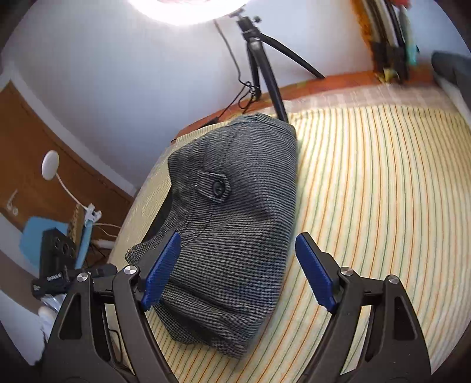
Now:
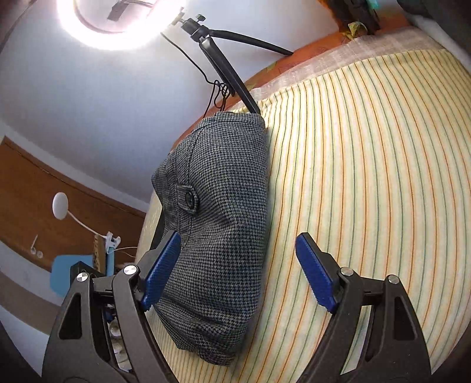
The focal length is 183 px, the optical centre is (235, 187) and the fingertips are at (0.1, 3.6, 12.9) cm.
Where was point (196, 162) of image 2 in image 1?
[236, 154]
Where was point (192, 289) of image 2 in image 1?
[218, 277]
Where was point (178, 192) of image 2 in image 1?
[203, 178]
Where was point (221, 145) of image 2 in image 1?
[263, 144]
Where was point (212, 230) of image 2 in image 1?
[244, 222]
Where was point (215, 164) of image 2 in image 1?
[258, 160]
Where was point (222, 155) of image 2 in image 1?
[265, 154]
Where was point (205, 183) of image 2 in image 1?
[245, 175]
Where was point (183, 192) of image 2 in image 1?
[210, 179]
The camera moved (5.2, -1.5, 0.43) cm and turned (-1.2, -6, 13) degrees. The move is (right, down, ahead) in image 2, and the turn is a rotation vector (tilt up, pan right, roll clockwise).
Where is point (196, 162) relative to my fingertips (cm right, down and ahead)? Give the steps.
Same point in image 1: (236, 154)
Lens distortion: small
Without the rotation = (236, 154) rotated by (1.2, 6, -13) degrees = (247, 148)
Parallax in x = 247 - 196 = 51 px
Pixels from centre = 247 - 235 = 12 px
Depth = (focal length × move right - pixels from centre × move ahead) / parallax = (183 × 5.2 - 12 × 0.43) / 51 = (951.6 - 5.16) / 51 = 946.44 / 51 = 18.6 cm
Right of the camera = (x - centre x) × depth / focal length = (196 - 235) × 18.6 / 183 = -4.0 cm
Down from the camera = (y - centre y) × depth / focal length = (162 - 187) × 18.6 / 183 = -2.5 cm
From the fingertips = (right, down, depth) - fingertips = (-4.0, -2.5, 18.6) - (0.1, 3.6, 12.9) = (-4.1, -6.1, 5.7) cm
Is that point where the fingertips would close? no
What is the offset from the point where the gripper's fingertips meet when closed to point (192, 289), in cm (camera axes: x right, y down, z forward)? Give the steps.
Same point in image 1: (218, 277)
Lens distortion: too large to triangulate
Estimated depth ≈ 12.7 cm
Right of the camera ≈ -3.5 cm
Down from the camera ≈ 8.2 cm
From the fingertips = (right, down, depth) - fingertips = (-3.5, 8.2, 12.7) - (0.1, 3.6, 12.9) = (-3.6, 4.6, -0.2) cm
Is that point where the fingertips would close? no
